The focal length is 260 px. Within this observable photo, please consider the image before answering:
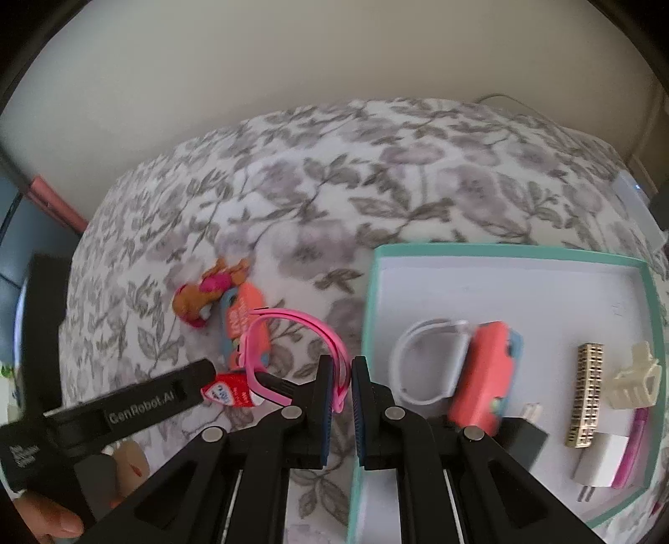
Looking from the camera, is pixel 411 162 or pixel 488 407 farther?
pixel 411 162

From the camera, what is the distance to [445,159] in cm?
23.6

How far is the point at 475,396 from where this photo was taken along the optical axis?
12.9 cm

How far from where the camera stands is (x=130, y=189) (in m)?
0.435

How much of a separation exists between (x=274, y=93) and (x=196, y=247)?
32.4 centimetres

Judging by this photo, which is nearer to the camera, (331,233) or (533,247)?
(533,247)

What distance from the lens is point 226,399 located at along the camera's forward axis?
17.4 cm

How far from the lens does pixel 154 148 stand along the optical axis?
470mm

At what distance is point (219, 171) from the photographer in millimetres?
328

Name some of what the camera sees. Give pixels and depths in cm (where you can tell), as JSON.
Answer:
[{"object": "teal-rimmed tray", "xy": [404, 293], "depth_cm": 19.2}, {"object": "coral toy car", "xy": [485, 372], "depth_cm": 13.2}, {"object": "pink watch", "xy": [292, 330], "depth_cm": 20.5}, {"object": "gold comb-like clip", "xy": [586, 393]}, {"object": "white plug adapter", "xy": [602, 465]}]

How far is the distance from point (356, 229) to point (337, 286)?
5.0 centimetres

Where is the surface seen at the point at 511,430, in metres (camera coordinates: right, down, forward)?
(0.099, 0.078, 0.108)

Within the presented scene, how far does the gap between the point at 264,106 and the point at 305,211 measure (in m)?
0.322

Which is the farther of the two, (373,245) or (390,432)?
(373,245)

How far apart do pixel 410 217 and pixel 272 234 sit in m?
0.129

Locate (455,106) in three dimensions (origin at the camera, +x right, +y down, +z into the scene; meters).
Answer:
(0.172, -0.276, 0.275)

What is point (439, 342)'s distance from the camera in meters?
0.172

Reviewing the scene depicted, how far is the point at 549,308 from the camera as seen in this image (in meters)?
0.157
